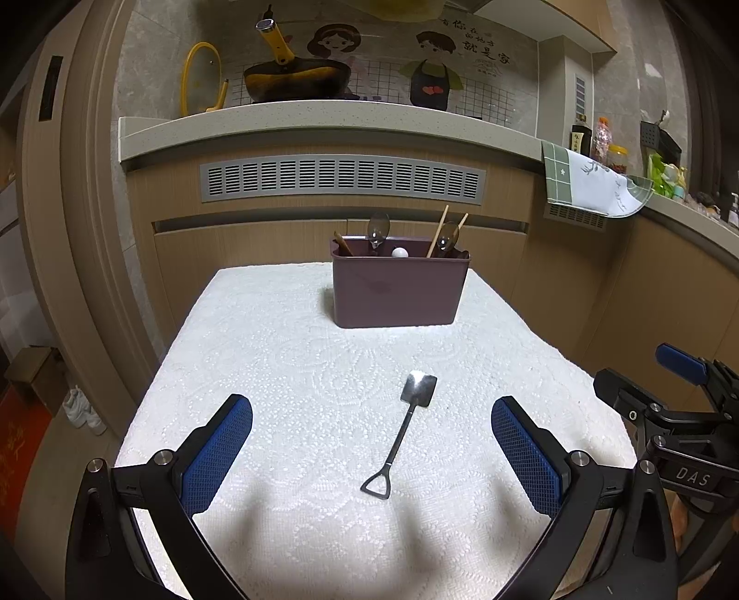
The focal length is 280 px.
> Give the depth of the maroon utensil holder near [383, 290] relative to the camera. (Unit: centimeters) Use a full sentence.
Looking through the camera, the maroon utensil holder near [383, 290] is about 36.8 centimeters away.
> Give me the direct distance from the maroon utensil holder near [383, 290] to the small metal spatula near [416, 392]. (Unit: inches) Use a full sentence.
The 3D distance between the maroon utensil holder near [383, 290] and the small metal spatula near [416, 392] comes to 5.5 inches.
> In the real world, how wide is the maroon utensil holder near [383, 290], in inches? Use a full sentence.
The breadth of the maroon utensil holder near [383, 290] is about 7.0 inches.
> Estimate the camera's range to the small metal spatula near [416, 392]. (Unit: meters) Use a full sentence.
The small metal spatula near [416, 392] is at a depth of 0.292 meters.
